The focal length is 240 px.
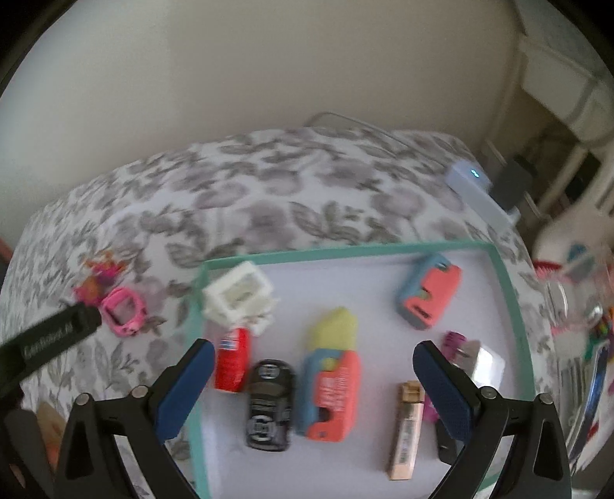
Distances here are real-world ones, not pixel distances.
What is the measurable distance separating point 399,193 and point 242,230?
0.620ft

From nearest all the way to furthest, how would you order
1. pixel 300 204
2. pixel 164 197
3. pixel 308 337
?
pixel 308 337
pixel 300 204
pixel 164 197

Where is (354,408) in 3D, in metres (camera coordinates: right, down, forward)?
(0.033, 0.110, 0.139)

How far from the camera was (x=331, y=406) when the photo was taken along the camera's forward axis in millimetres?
138

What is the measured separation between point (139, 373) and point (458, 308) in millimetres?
321

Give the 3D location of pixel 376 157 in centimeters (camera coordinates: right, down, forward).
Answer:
(9.6, -13.1, 31.3)

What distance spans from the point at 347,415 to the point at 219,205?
0.840 feet

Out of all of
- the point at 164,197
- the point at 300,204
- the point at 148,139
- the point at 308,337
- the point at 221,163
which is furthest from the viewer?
the point at 148,139

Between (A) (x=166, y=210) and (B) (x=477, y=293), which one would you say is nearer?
(B) (x=477, y=293)

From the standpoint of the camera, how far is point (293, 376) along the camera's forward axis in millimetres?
160

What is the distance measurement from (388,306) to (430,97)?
1.273ft

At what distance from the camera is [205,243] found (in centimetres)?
24.7

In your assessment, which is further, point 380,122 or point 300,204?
point 380,122

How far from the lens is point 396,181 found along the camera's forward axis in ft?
0.934

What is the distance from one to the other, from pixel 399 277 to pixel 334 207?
0.344ft

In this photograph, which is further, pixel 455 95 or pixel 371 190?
pixel 455 95

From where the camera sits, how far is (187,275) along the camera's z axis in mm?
227

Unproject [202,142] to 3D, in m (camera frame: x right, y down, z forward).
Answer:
(-0.183, -0.192, 0.366)

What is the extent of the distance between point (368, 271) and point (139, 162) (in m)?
0.461

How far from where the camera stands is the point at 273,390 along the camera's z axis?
144 mm

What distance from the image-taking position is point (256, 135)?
1.180ft

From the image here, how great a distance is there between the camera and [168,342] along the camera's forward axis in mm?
189

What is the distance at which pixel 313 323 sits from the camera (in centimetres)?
19.3
